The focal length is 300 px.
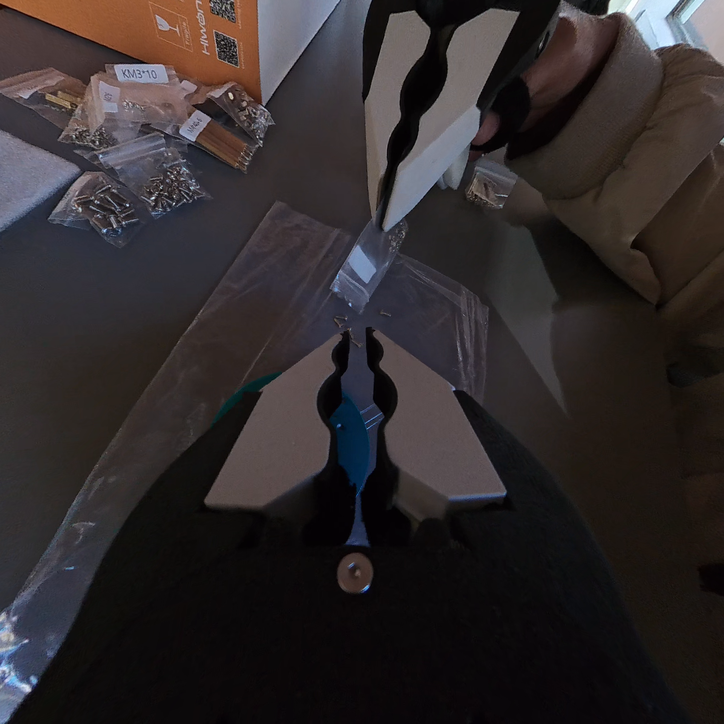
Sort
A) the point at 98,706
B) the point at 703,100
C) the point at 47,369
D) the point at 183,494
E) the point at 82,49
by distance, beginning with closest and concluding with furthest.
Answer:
1. the point at 98,706
2. the point at 183,494
3. the point at 47,369
4. the point at 703,100
5. the point at 82,49

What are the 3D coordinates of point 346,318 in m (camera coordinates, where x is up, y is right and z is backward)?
(0.028, -0.010, -0.193)

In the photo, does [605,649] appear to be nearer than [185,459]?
Yes

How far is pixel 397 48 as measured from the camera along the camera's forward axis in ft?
0.496

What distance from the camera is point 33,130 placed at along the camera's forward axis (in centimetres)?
18.8

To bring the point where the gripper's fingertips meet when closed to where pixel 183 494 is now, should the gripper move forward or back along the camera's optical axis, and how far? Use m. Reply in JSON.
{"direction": "back", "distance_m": 0.087}

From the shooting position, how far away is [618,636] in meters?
0.046

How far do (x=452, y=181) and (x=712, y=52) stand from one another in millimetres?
3894

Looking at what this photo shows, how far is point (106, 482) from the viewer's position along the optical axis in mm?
128

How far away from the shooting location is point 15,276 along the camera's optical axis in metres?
0.151

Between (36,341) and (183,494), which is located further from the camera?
(36,341)

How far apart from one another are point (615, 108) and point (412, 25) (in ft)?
0.505

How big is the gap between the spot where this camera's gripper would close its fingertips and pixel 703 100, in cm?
27.0

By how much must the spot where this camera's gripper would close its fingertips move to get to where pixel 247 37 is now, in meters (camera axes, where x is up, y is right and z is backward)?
(0.210, -0.079, -0.057)

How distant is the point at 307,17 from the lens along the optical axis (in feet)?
0.940

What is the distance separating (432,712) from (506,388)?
7.48 inches

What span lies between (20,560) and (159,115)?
0.817ft

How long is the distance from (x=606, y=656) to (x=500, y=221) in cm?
30.4

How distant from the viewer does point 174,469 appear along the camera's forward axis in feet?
0.232

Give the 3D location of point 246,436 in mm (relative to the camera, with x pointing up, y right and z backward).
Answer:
(-19, -30, -79)

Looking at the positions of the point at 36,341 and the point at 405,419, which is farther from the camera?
the point at 36,341

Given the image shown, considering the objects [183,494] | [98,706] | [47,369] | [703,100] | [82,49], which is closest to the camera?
[98,706]

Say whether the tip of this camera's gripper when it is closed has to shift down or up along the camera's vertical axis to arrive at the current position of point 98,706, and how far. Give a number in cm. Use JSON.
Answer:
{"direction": "down", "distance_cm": 5.7}

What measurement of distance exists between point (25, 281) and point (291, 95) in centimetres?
25.6

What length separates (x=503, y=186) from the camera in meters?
0.294

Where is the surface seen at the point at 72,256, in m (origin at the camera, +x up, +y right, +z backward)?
(0.057, -0.155, -0.163)

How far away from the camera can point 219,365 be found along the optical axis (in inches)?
6.31
